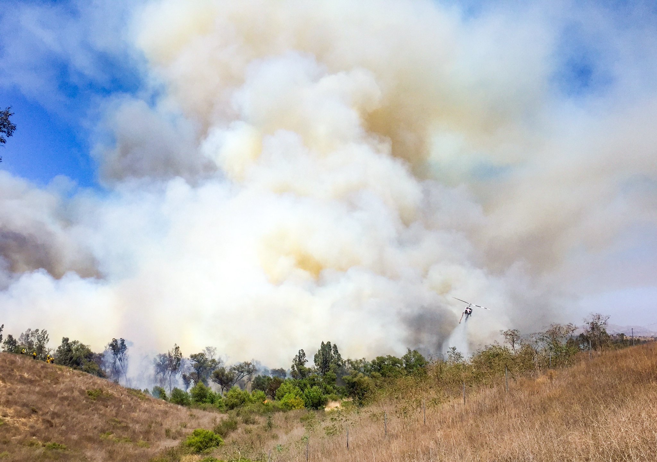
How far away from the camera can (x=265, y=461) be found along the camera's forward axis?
75.2 ft

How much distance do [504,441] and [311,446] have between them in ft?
55.0

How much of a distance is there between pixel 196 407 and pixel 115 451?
148 feet

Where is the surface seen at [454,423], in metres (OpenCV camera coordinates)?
(6.37, 9.77, 18.66)

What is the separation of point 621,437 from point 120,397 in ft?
216

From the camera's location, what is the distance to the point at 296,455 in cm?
2305

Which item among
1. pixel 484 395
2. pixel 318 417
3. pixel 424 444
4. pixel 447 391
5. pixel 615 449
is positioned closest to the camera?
pixel 615 449

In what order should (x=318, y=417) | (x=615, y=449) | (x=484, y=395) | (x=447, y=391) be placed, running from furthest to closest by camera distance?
(x=318, y=417)
(x=447, y=391)
(x=484, y=395)
(x=615, y=449)

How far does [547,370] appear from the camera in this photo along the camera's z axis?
2662 centimetres

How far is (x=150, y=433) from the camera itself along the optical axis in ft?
151

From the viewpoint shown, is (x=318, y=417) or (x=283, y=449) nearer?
(x=283, y=449)

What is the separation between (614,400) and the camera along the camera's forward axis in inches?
539

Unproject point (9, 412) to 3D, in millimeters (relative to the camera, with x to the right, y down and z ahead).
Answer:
(-31725, 18024, 36594)

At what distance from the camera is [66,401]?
4600 cm

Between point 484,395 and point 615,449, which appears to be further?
point 484,395

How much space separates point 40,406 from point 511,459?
161 ft

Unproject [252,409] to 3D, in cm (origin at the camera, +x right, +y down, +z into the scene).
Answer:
(-1274, 3001, 6181)

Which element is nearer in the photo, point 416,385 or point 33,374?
point 416,385

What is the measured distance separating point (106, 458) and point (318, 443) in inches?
845

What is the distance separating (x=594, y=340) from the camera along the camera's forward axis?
1385 inches

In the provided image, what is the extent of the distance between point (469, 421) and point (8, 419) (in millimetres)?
42058

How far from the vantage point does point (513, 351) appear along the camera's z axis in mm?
30719

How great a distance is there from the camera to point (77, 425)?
4025 cm
